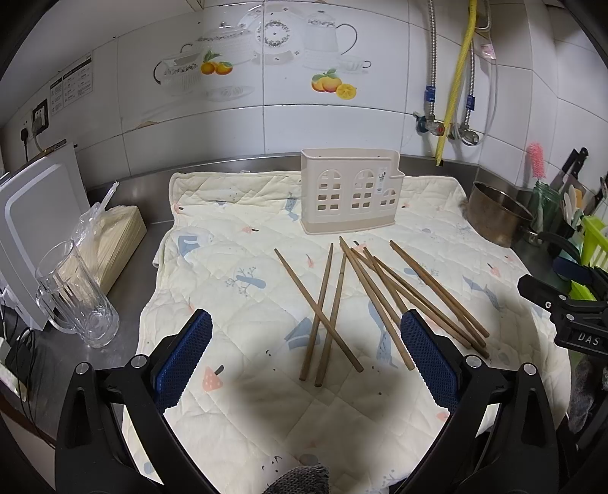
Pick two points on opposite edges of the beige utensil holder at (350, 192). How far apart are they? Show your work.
Physical span ≈ 15.7 cm
Edge pixels: (352, 148), (352, 231)
Apparent span = 231 - 148 = 83 px
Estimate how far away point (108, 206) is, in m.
0.417
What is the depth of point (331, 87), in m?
0.410
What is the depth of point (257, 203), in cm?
48.0
